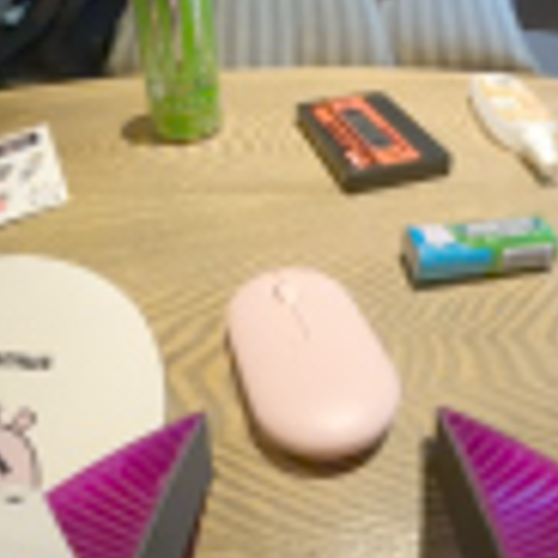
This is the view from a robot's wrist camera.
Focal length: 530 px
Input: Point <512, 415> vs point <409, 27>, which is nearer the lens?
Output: Point <512, 415>.
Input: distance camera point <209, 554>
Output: 17.3 cm.
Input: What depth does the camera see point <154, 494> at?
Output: 11.5 cm.
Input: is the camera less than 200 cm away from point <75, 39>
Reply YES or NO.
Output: YES.
